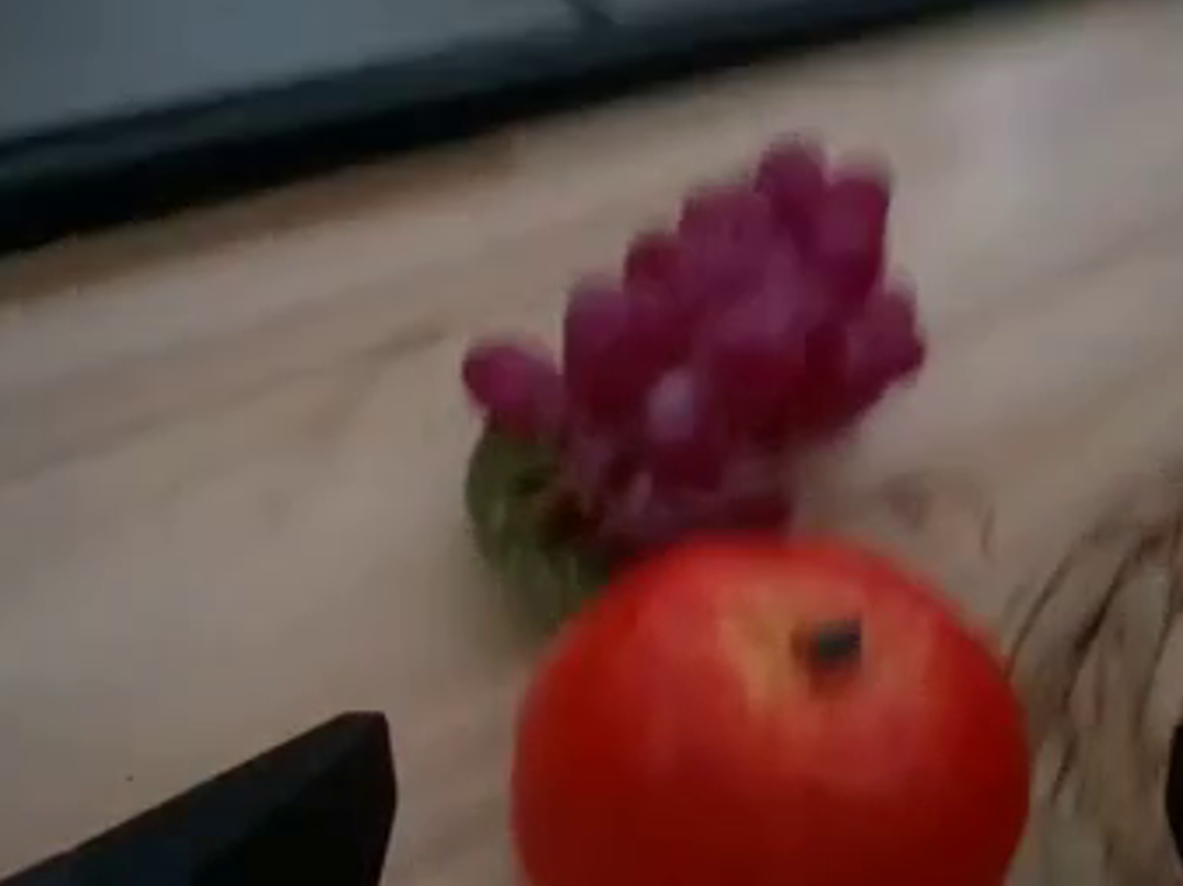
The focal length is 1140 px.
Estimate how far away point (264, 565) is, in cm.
21.3
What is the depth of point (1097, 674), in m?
0.226
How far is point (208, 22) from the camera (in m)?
0.338
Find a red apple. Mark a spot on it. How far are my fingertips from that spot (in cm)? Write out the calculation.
Where the fingertips would meet: at (806, 780), depth ≈ 11.0 cm
Red apple: at (775, 747), depth ≈ 14.1 cm
Forward = object depth - fingertip depth = 14.1 - 11.0 = 3.1 cm
Right of the fingertips ≈ -0.1 cm
Down from the fingertips ≈ 0.1 cm
Total distance = sqrt(forward^2 + right^2 + down^2) = sqrt(3.1^2 + (-0.1)^2 + 0.1^2) = 3.1 cm
